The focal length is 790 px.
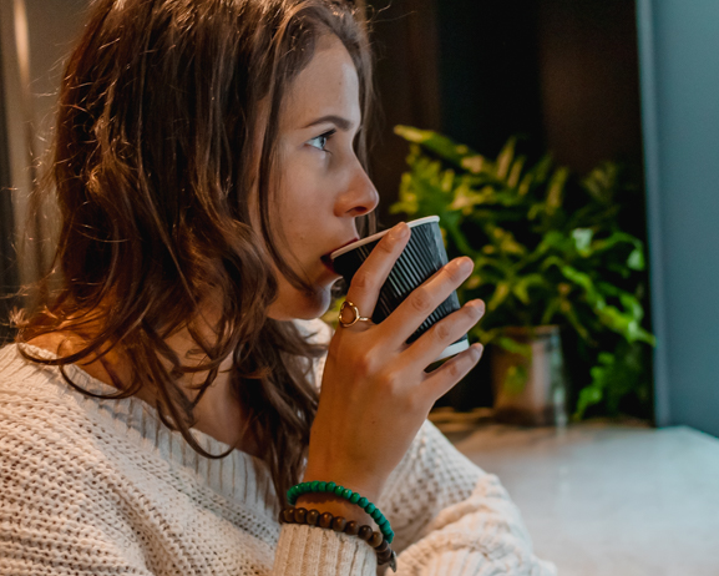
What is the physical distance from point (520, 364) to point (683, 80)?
73 centimetres

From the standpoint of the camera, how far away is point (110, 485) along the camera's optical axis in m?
0.63

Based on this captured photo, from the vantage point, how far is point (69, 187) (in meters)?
0.75

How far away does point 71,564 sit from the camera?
0.57 metres

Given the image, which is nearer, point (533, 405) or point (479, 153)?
point (533, 405)

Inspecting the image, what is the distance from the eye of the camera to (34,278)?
1.48m

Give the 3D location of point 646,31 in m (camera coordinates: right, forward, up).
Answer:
(0.64, 1.75, 0.57)

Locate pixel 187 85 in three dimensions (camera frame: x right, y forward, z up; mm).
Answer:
(-149, 697, 176)

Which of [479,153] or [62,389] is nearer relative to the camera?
[62,389]

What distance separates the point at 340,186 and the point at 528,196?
134 cm

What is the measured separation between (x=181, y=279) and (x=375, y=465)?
23 cm

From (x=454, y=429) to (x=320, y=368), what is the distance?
874 mm

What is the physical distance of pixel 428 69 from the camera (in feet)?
6.80

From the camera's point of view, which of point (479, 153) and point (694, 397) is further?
point (479, 153)

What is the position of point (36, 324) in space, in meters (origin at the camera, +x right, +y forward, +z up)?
(-0.30, 0.76, -0.03)

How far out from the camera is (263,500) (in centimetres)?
82

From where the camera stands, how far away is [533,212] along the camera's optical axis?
191 cm

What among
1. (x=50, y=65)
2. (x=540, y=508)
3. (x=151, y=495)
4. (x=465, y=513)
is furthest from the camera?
(x=50, y=65)

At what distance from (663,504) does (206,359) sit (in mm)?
806

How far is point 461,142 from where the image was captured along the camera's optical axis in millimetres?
2137

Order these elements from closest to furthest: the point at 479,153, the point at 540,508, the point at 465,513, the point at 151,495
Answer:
the point at 151,495 → the point at 465,513 → the point at 540,508 → the point at 479,153

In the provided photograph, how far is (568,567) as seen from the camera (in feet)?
3.28

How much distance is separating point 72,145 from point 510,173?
1.47 metres
